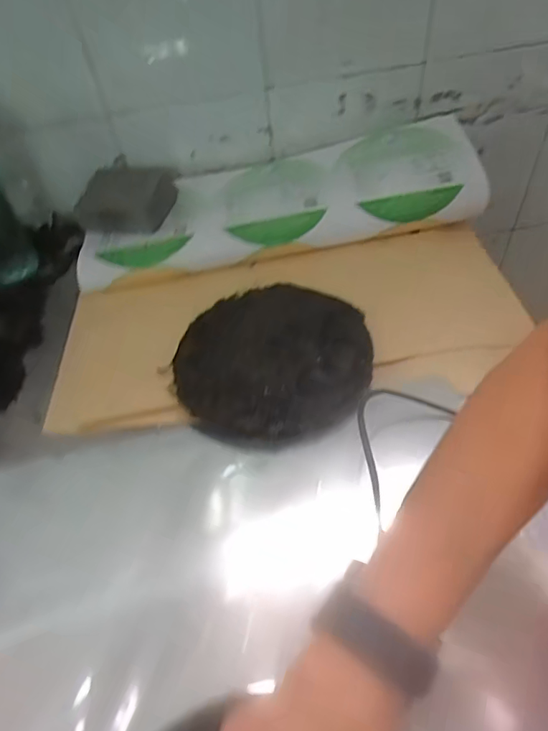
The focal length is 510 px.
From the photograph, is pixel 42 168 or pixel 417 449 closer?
pixel 417 449

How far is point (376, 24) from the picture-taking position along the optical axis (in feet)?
2.021

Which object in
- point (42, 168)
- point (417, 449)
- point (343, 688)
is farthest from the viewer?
point (42, 168)

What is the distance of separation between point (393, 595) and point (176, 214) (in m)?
0.508

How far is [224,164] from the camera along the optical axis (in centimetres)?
69.8

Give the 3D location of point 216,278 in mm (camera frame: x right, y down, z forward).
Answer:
(-67, -102, 597)

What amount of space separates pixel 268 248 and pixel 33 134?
1.111ft

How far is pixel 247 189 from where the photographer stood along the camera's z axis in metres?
0.659

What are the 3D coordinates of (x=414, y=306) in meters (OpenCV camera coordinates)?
(0.150, -0.063, 0.546)

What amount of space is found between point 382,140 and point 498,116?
0.646 ft

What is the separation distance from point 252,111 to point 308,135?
8.2 centimetres

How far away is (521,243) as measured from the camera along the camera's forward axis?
908 mm

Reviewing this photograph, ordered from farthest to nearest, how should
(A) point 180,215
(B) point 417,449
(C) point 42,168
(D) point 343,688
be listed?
1. (C) point 42,168
2. (A) point 180,215
3. (B) point 417,449
4. (D) point 343,688

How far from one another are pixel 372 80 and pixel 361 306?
325 mm

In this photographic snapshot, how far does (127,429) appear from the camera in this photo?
0.507 m

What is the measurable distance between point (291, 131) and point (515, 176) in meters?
0.382

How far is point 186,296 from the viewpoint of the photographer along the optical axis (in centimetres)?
58.5

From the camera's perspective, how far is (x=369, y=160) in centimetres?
63.0

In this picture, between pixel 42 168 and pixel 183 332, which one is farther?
pixel 42 168

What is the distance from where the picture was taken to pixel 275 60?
2.065 feet

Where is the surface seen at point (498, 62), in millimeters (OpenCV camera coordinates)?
(294, -395, 667)

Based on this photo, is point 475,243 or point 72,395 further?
point 475,243

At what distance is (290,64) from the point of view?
636 millimetres
